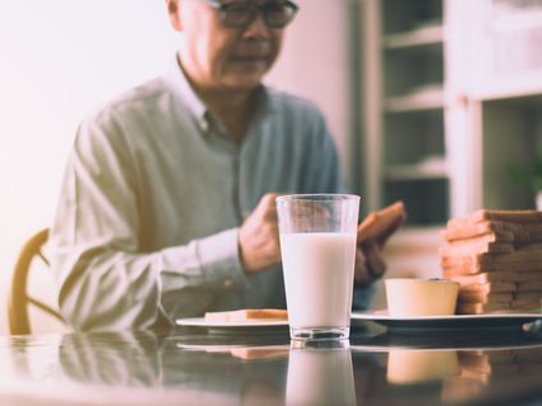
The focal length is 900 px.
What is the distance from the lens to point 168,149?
79.8 inches

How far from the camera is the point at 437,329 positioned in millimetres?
1033

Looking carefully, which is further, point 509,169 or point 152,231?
point 509,169

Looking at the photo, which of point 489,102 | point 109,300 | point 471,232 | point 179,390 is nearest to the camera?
point 179,390

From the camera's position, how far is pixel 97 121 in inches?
77.3

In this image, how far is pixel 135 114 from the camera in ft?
6.66

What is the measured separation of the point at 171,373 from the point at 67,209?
1245mm

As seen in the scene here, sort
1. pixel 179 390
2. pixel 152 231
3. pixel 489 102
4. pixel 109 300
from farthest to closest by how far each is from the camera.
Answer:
pixel 489 102, pixel 152 231, pixel 109 300, pixel 179 390

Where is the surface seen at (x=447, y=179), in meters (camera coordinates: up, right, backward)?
(0.10, 0.77, -3.94)

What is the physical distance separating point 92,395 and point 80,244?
1.22 metres

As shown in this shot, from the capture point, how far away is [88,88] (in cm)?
264

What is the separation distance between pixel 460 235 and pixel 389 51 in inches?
115

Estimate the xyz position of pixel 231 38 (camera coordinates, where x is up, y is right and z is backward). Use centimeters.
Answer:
(38, -9, -209)

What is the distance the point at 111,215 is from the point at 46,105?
0.87 metres

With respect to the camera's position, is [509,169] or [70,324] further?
[509,169]

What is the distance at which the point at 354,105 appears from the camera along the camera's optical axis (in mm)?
4078

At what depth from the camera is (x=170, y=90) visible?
83.2 inches

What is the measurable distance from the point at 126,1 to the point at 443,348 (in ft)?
7.21

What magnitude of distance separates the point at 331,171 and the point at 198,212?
419 millimetres

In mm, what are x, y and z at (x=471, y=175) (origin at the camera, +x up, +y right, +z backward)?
(108, 796, -3556)

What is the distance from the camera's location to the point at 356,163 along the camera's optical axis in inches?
160

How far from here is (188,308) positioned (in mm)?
1606
